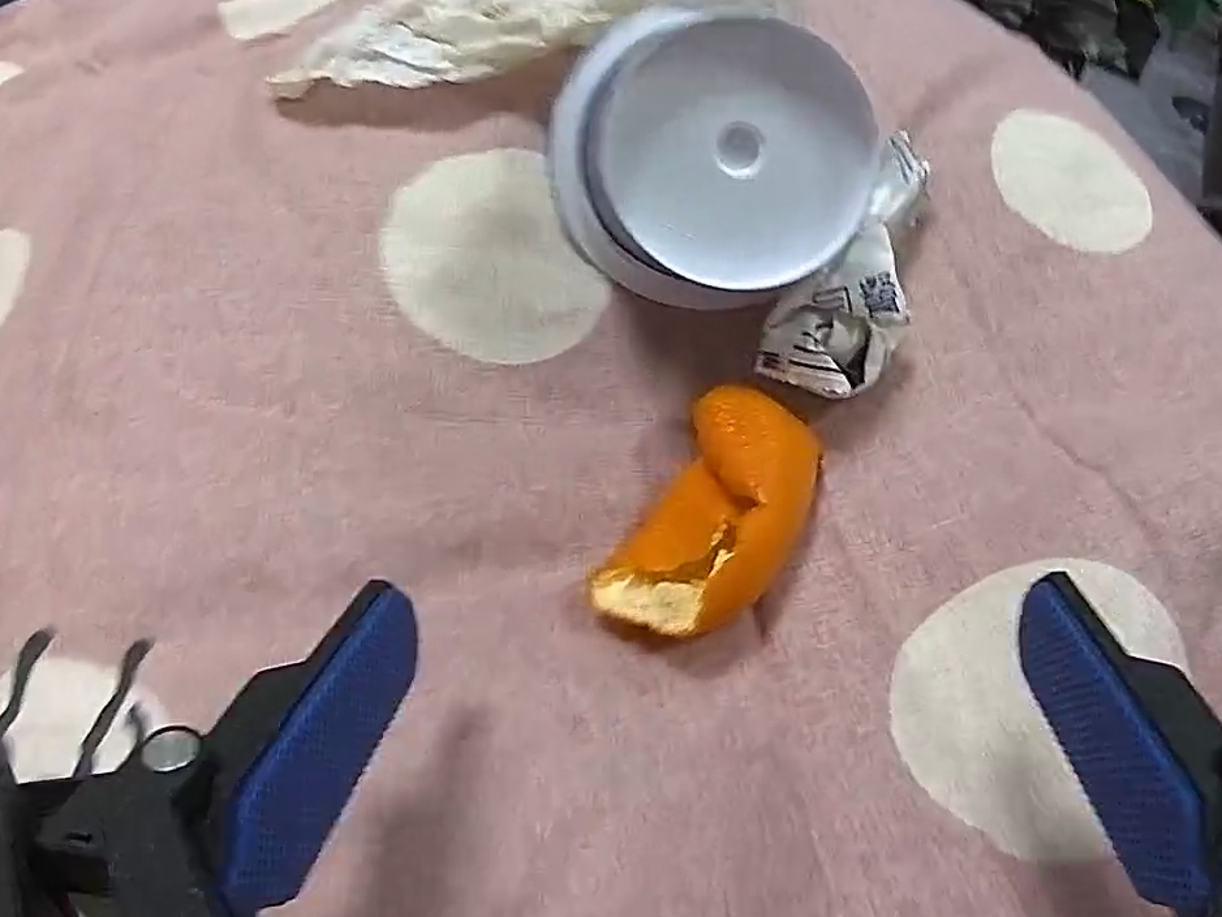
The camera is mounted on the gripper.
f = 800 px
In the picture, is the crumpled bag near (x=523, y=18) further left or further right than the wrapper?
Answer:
left
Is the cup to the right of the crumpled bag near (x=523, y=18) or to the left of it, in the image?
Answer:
right
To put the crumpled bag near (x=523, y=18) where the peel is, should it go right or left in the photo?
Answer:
right
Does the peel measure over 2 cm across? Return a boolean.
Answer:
true
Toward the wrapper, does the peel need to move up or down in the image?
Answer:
up
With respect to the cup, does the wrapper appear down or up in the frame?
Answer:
down
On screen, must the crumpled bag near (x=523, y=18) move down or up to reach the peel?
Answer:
down
